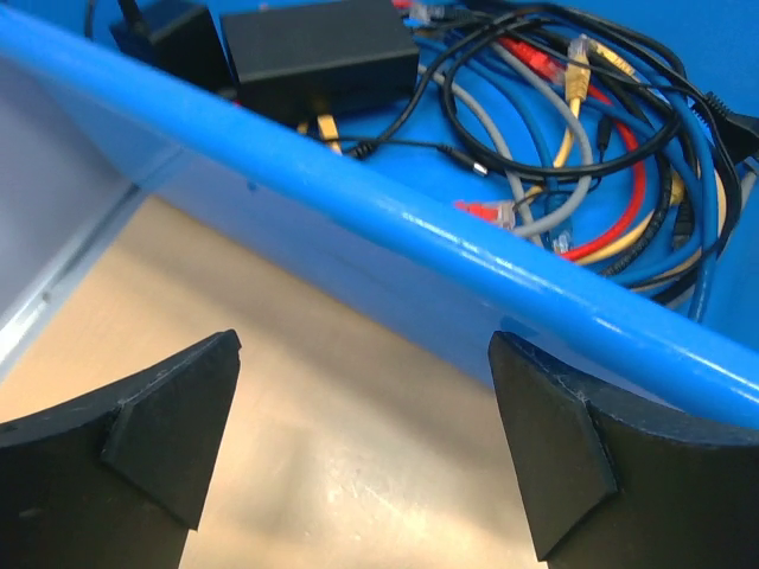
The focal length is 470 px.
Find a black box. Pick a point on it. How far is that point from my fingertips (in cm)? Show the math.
Where the fingertips would meet: pixel (364, 341), depth ≈ 14.9 cm
Black box: pixel (320, 53), depth ≈ 25.3 cm
Ahead = object depth - fingertip depth = 25.3 - 14.9 = 10.4 cm
Right of the fingertips ≈ -2.8 cm
Down from the fingertips ≈ -14.6 cm
Total distance = sqrt(ahead^2 + right^2 + down^2) = sqrt(10.4^2 + (-2.8)^2 + (-14.6)^2) = 18.1 cm
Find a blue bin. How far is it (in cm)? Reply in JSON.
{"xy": [474, 250], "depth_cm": 10.9}
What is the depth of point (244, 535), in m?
0.18
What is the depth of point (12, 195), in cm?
25.6
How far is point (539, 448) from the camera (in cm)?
8.7
